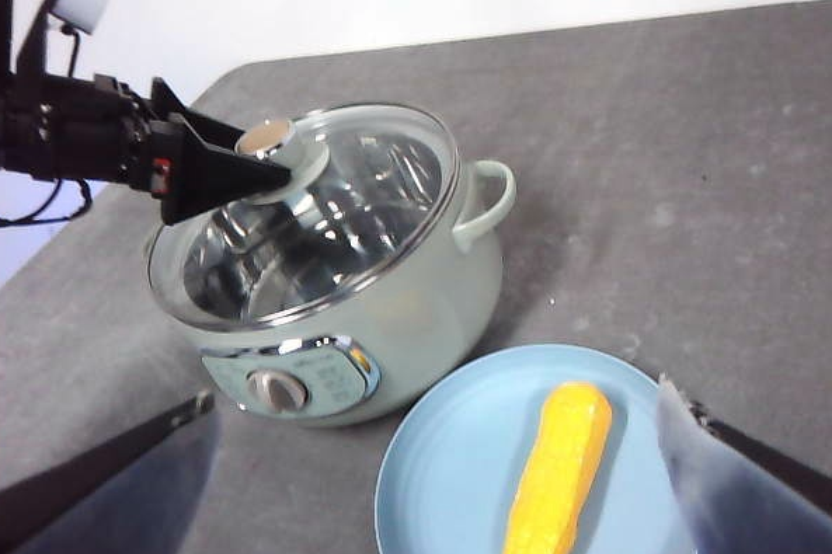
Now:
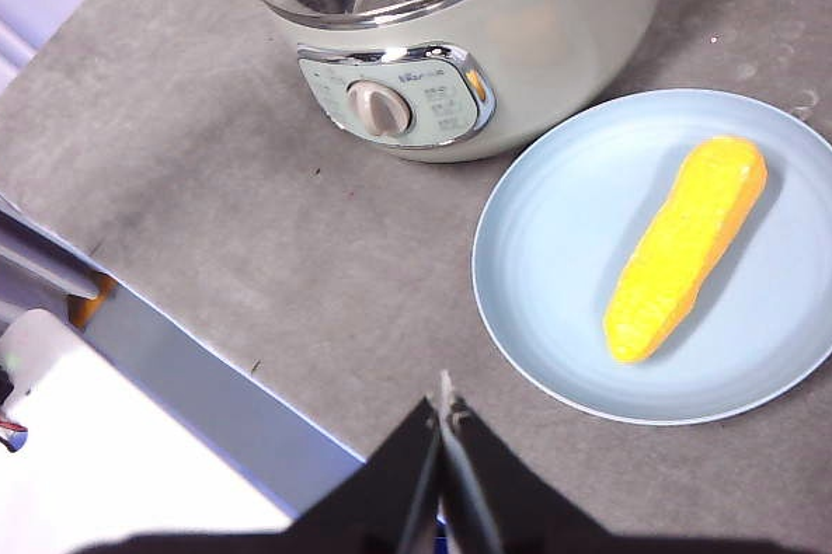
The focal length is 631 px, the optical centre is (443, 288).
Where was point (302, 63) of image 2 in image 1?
[204, 360]
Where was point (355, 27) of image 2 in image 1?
[253, 329]
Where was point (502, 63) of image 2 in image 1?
[382, 342]
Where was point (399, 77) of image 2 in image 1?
[293, 364]
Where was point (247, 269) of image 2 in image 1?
out of view
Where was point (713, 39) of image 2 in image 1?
[552, 300]
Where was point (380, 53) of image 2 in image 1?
[276, 347]
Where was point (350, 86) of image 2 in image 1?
[249, 374]
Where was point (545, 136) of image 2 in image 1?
[428, 393]
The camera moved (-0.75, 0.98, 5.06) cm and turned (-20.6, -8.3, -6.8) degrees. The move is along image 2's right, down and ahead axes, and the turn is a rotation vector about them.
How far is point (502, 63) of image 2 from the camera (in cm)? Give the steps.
In image 1: (382, 342)
Lens distortion: small
With the camera's turn undone = (382, 342) rotated by (20.6, 8.3, 6.8) degrees = (482, 108)
Parallax in y = 108 - 63 = 45 px
Pixels from centre = 108 - 288 = -180 px
Depth = (focal length · move down - pixels from centre · move ahead) / parallax = (631 · 0.98 - (-180) · 5.06) / 45 = (618.38 - (-910.8)) / 45 = 1529.18 / 45 = 34.0 cm
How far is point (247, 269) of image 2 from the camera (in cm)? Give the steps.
In image 1: out of view, so can't triangulate
Estimated depth ≈ 46.3 cm
